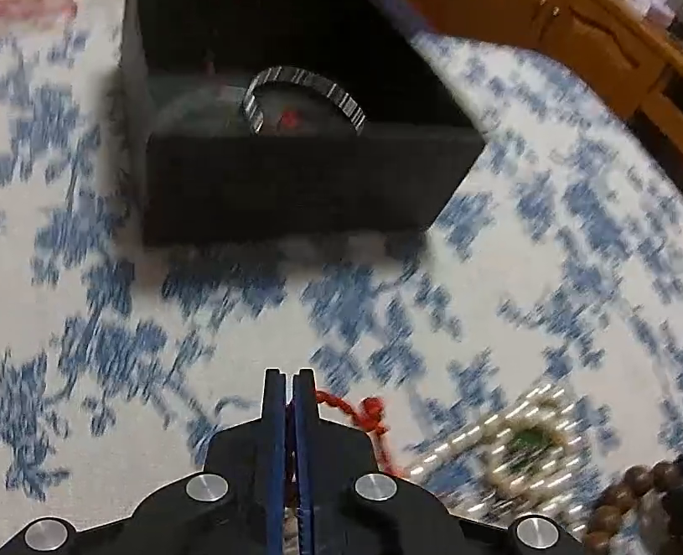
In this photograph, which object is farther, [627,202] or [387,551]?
[627,202]

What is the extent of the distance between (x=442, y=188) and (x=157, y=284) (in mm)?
118

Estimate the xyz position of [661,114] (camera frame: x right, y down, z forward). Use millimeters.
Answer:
(832, -401, 1090)

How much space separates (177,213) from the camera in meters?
0.165

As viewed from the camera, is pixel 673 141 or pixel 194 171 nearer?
pixel 194 171

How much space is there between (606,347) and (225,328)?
0.182 metres

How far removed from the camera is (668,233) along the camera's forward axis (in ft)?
1.072

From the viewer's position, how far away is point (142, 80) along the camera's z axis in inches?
5.91

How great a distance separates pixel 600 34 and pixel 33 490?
1.505 meters

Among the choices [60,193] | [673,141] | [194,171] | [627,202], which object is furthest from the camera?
[673,141]

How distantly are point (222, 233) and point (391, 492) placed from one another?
12.8cm

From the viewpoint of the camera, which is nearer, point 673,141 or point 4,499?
point 4,499

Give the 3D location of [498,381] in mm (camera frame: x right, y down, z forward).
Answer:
(63, 41, 196)

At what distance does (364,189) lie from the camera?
0.191 m

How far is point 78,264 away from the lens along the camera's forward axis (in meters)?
0.163

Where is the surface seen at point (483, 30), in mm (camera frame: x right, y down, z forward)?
(477, -790, 1496)

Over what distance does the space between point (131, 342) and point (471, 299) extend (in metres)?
0.138

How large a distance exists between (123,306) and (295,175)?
73 mm

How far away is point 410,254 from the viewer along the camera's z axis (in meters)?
0.220

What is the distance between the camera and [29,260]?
0.157 metres

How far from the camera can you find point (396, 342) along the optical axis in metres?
0.191

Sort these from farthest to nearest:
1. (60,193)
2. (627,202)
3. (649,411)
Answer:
(627,202), (649,411), (60,193)

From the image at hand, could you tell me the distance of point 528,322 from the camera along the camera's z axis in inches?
8.72
